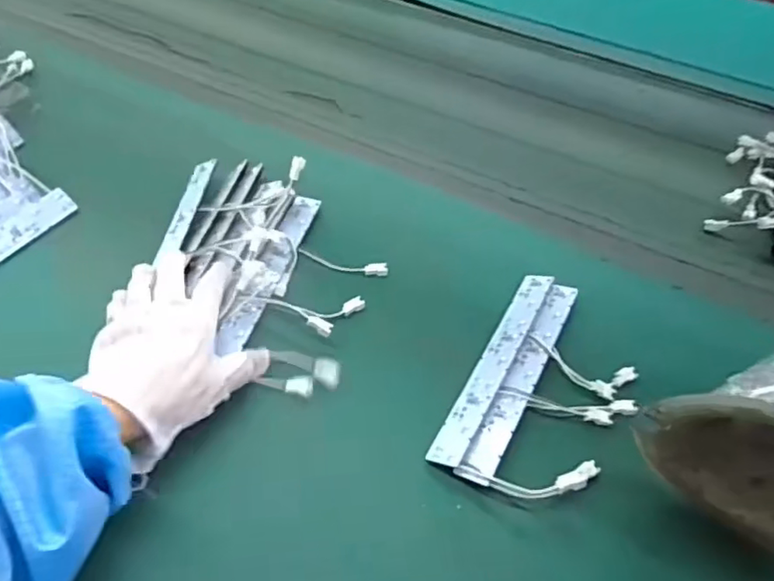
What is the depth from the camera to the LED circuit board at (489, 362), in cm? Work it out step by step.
Opposite edges: (544, 275), (440, 463)
Physical size across the view ≈ 16.3 cm
Apparent size = √((544 - 440)² + (463 - 275)²) = 215 px
Focal length ≈ 600 px
Depth = focal length × physical size / apparent size = 600 × 16.3 / 215 = 45.5 cm
